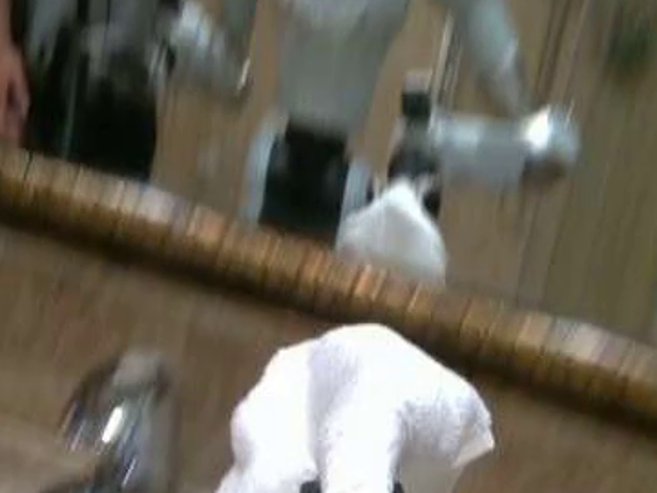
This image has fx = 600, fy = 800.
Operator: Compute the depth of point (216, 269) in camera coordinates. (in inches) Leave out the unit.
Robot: 12.4
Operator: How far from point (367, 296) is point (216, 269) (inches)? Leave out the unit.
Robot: 3.2
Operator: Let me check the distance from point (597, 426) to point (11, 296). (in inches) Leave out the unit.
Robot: 12.9
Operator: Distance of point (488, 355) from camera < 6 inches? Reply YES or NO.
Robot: NO
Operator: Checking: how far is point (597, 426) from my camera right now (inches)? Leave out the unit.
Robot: 11.5
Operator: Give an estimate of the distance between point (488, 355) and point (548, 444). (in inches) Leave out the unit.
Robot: 1.8
